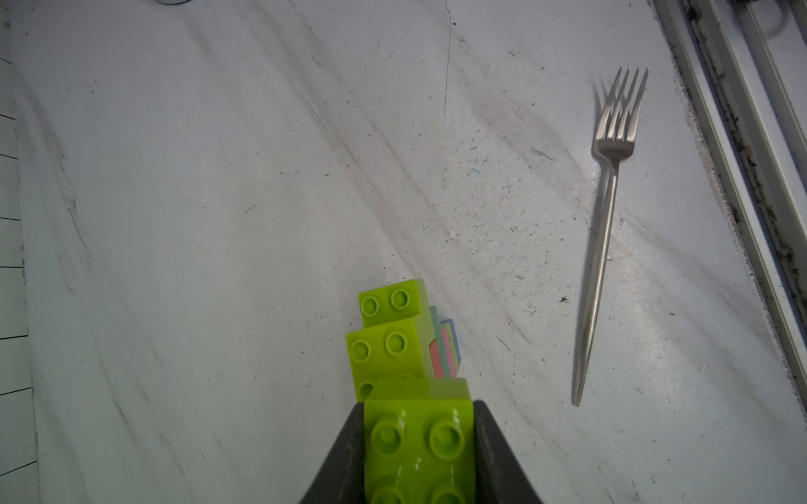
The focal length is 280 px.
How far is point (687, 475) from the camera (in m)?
0.186
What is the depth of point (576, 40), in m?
0.218
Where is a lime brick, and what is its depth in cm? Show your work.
Location: (418, 412)
Edge pixels: (365, 441), (473, 440)
Span in the image = sqrt((473 - 365)^2 + (441 - 440)^2) = 108 px
Actual span ≈ 2.9 cm
Distance from the camera = focal length * actual span / span in the image = 280 * 2.9 / 108 = 7.5 cm
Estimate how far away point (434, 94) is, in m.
0.237
